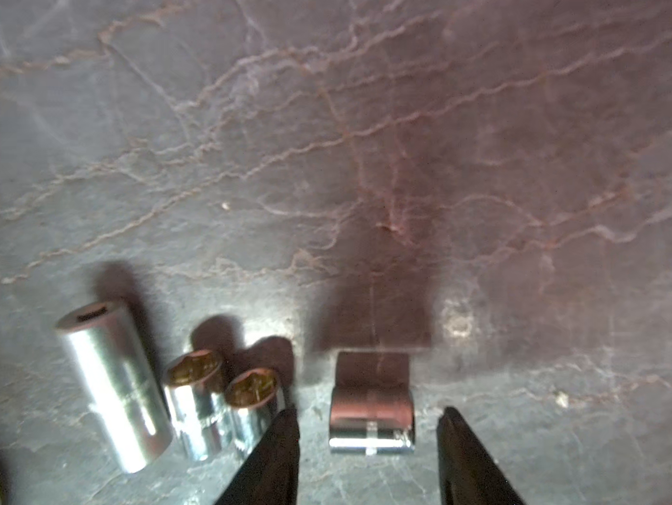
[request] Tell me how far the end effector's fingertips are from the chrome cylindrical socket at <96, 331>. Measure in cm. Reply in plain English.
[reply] The fingertips are 7.9 cm from the chrome cylindrical socket at <96, 331>.
